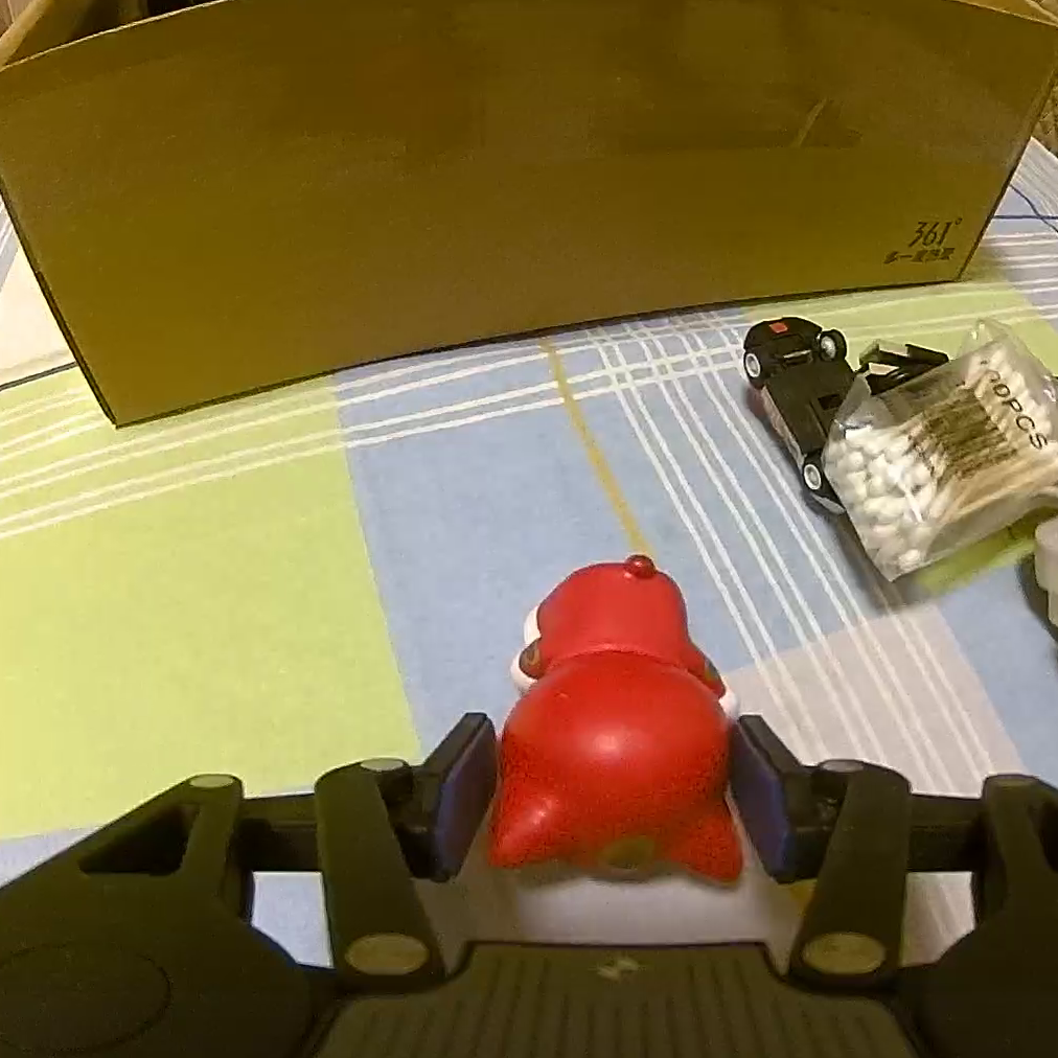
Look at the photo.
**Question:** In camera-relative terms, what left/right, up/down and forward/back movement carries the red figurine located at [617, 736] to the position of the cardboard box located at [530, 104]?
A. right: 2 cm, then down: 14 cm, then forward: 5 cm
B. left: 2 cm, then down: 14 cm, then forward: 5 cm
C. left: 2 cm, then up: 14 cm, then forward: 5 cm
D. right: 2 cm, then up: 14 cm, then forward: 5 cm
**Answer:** C

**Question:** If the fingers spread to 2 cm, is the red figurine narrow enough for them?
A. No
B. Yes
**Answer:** A

